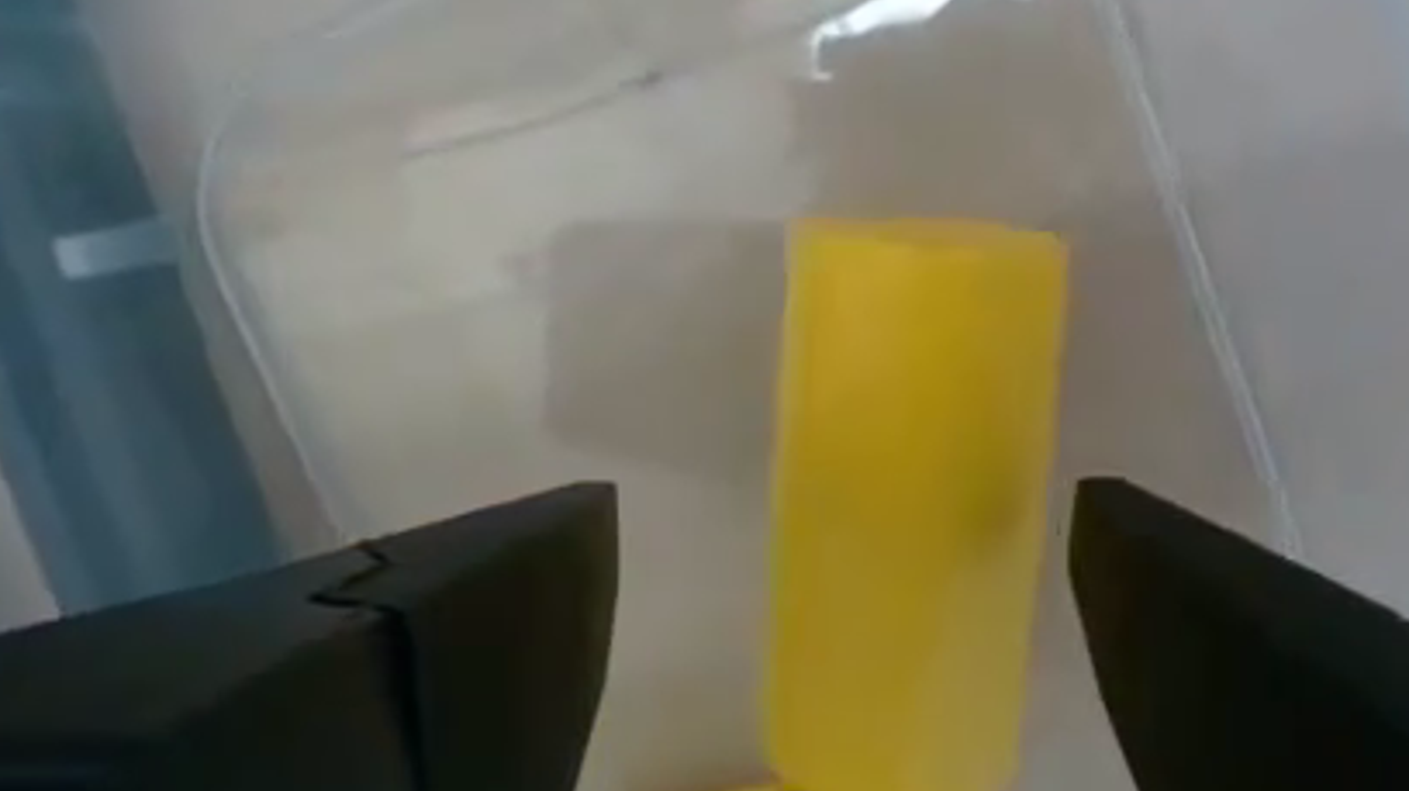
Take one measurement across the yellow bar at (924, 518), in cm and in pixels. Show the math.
Actual span ≈ 2.9 cm
Edge pixels: (776, 508), (1045, 527)
Span in the image = sqrt((1045 - 776)^2 + (527 - 508)^2) = 270 px
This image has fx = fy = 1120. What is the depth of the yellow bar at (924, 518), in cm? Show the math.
Distance from the camera = focal length * actual span / span in the image = 1120 * 2.9 / 270 = 12.0 cm
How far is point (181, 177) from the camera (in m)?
0.153
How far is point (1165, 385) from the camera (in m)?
0.140
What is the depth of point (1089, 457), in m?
0.143
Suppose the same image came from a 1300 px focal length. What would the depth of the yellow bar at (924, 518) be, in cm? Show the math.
Distance from the camera = focal length * actual span / span in the image = 1300 * 2.9 / 270 = 14.0 cm
